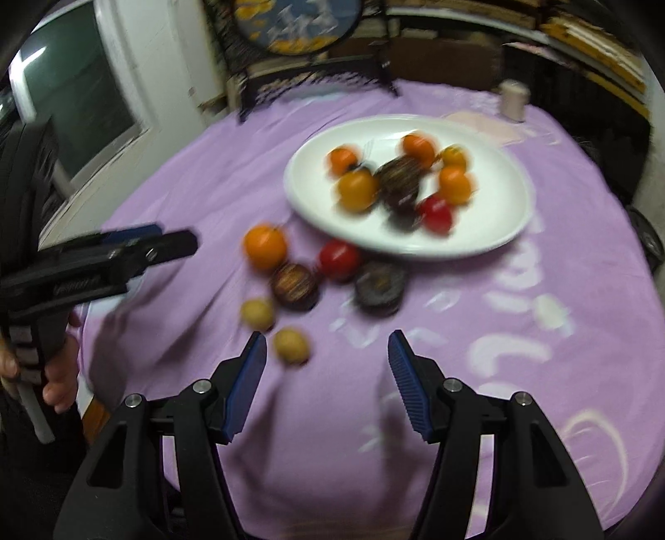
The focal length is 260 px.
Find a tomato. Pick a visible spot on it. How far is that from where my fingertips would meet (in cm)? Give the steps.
Where the fingertips would meet: pixel (331, 342), depth ≈ 12.9 cm
Tomato: pixel (340, 259), depth ≈ 17.8 cm
Ahead = object depth − fingertip depth = 17.8 − 12.9 = 4.9 cm
Right of the fingertips ≈ 0.7 cm
Down from the fingertips ≈ -4.5 cm
Total distance = √(ahead² + right² + down²) = √(4.9² + 0.7² + (-4.5)²) = 6.7 cm
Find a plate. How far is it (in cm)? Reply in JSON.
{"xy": [499, 209], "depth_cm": 20.3}
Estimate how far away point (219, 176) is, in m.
0.33
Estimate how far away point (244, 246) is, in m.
0.19
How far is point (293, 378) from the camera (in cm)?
15.5
